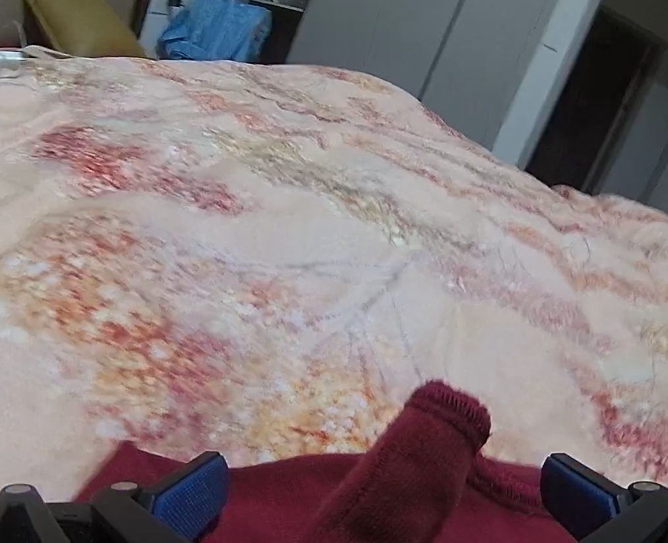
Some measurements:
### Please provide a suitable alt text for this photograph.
An open gripper is positioned over a dark red garment on a bed covered with a pale, floral-patterned spread.

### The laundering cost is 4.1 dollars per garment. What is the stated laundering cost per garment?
The stated laundering cost is 4.1 dollars per garment.

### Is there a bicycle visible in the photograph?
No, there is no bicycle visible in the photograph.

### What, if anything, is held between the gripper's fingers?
The gripper's fingers are open and do not appear to be grasping anything, although dark red fabric lies between and beneath them.

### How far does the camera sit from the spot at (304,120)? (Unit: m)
0.867 meters

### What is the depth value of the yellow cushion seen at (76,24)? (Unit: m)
1.244 meters

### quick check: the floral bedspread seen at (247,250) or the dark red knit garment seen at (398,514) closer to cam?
the dark red knit garment

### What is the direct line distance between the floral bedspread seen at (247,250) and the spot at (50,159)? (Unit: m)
0.210 meters

